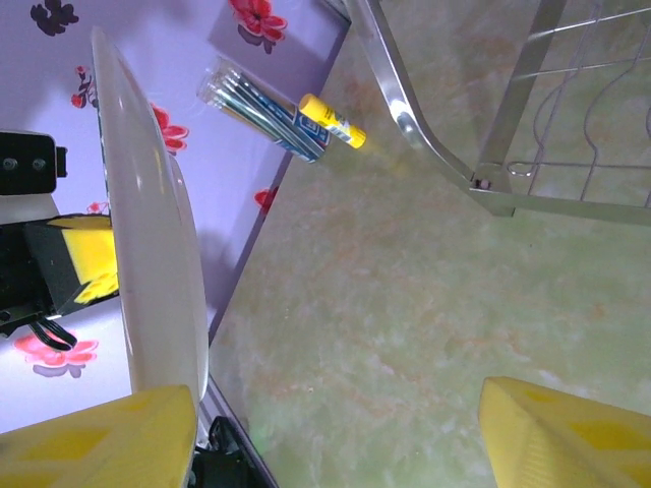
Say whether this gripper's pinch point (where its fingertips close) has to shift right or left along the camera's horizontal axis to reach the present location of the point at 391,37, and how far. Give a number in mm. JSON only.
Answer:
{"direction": "right", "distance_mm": 37}

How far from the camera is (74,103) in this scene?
588 millimetres

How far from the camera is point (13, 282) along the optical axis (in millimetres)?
247

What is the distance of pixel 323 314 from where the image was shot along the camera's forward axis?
50.2 centimetres

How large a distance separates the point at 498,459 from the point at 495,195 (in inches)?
9.77

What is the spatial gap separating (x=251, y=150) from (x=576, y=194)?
22.67 inches

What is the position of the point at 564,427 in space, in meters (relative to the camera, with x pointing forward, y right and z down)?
(0.067, 0.040, 0.031)

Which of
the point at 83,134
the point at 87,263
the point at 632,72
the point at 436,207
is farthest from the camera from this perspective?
the point at 83,134

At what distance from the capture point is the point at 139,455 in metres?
0.070

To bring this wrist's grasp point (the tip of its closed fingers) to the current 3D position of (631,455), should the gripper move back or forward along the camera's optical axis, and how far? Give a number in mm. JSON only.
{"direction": "back", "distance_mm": 33}

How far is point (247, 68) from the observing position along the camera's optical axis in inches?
28.14

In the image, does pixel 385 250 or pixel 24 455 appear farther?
pixel 385 250

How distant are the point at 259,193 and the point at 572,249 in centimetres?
58.8

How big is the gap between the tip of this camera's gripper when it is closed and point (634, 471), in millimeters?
56

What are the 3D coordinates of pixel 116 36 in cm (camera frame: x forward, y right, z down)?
(59.7, -32.3, -31.8)

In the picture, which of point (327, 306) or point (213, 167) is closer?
point (327, 306)

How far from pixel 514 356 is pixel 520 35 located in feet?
1.084

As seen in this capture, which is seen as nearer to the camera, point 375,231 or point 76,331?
point 375,231

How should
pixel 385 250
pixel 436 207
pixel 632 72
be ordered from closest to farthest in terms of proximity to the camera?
pixel 632 72 < pixel 436 207 < pixel 385 250

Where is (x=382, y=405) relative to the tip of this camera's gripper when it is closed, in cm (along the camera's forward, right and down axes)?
(29.4, 5.2, 12.1)

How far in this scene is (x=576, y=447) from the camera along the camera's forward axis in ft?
0.199

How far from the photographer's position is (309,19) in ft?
2.479

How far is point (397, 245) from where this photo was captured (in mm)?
447

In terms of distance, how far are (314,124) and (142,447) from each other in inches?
23.40

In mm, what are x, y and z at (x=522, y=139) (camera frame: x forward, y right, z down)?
(369, 182, -98)

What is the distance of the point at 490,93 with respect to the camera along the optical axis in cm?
41.7

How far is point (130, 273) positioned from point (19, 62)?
63.2 centimetres
